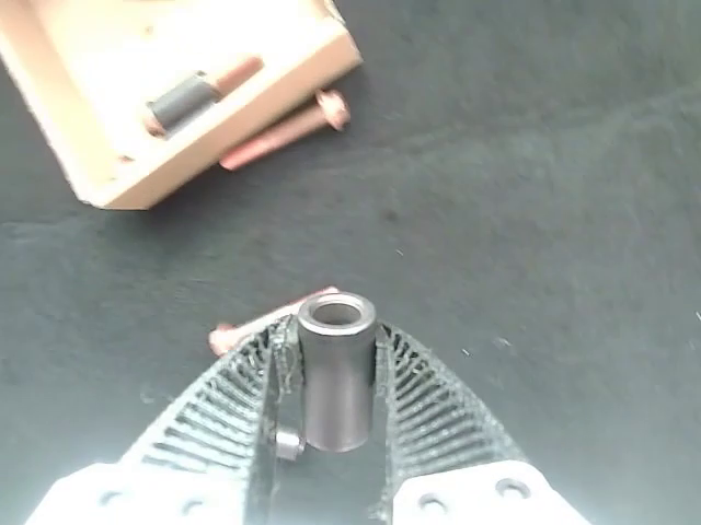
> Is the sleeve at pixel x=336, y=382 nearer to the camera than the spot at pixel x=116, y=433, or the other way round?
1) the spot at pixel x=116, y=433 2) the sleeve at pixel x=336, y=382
2
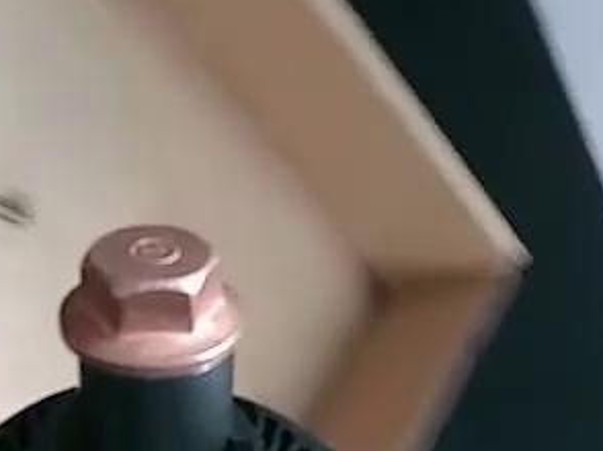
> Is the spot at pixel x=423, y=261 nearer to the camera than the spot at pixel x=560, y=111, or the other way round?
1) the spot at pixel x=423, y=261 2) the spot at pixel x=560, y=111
1
